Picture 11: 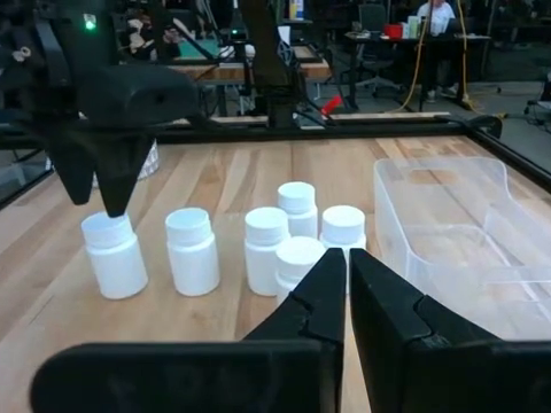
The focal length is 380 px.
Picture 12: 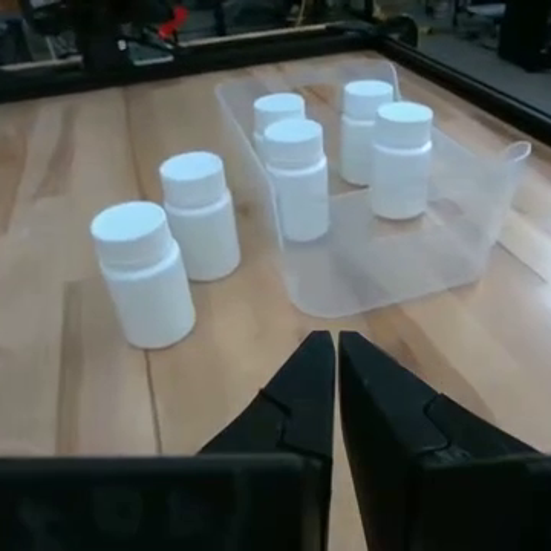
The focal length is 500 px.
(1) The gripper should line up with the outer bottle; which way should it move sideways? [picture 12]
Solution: left
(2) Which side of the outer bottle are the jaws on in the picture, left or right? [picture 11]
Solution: right
